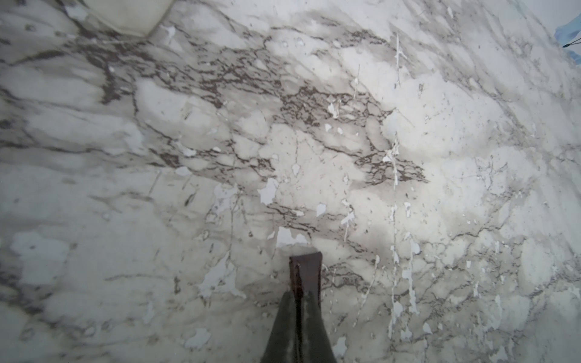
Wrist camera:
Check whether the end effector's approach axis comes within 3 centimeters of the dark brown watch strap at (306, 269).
Yes.
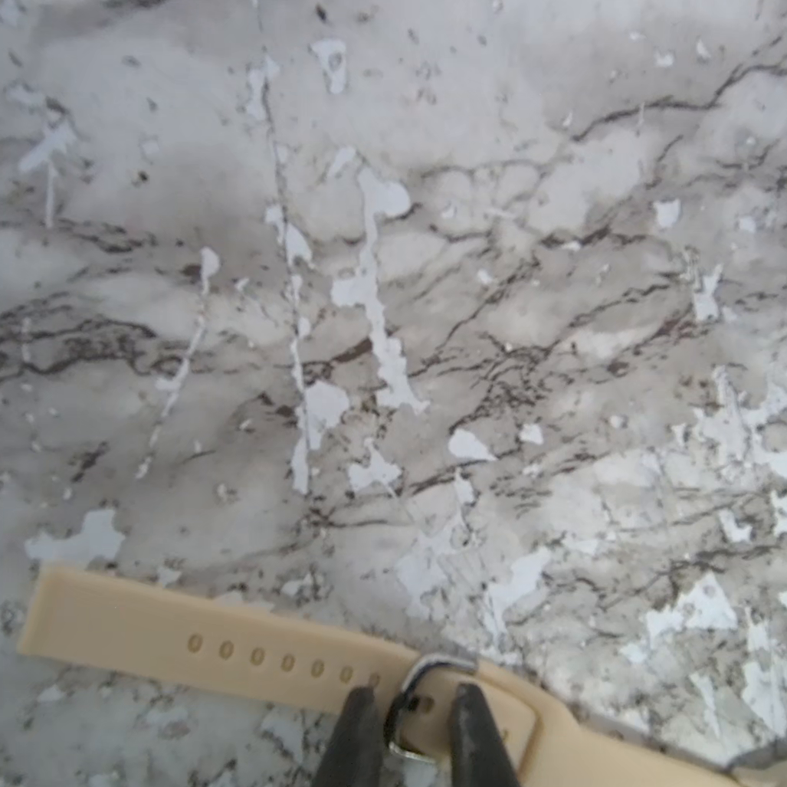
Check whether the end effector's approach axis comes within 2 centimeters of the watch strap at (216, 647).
No.
